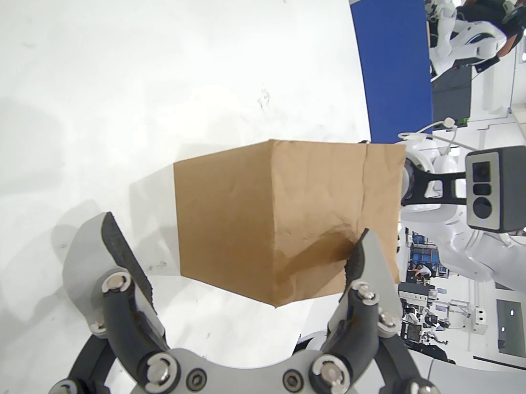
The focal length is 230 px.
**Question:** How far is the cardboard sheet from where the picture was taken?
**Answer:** approx. 10.3 cm

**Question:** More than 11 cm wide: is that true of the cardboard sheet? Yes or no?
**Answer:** no

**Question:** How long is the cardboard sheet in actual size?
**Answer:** approx. 14.3 cm

